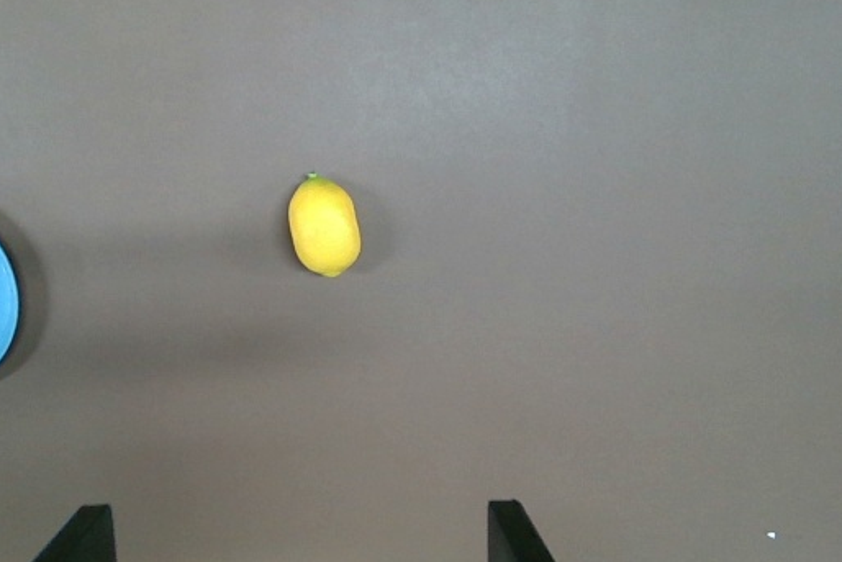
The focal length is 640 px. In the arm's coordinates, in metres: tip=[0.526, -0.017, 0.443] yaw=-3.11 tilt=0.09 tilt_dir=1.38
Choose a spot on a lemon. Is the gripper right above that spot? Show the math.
Lemon: at (325, 226)
Going straight down, the gripper lands at: (336, 256)
Gap right in the image: about -0.008 m
Gap up in the image: about 0.026 m
Image right, in the arm's axes = (cos(yaw), sin(yaw)) = (cos(-3.11), sin(-3.11)) = (-1.000, -0.032)
Image up, in the arm's axes = (-sin(yaw), cos(yaw)) = (0.032, -1.000)
Move = gap right * image right + gap up * image up = -0.008 * (-1.000, -0.032) + 0.026 * (0.032, -1.000) = (0.009, -0.026) m
Target = tip + move = (0.526, -0.017) + (0.009, -0.026) = (0.535, -0.043) m
Length of the move = sqrt(0.009^2 + (-0.026)^2) = 0.028 m
Lined up (within 0.02 m)? 0.028 >= 0.02, so no
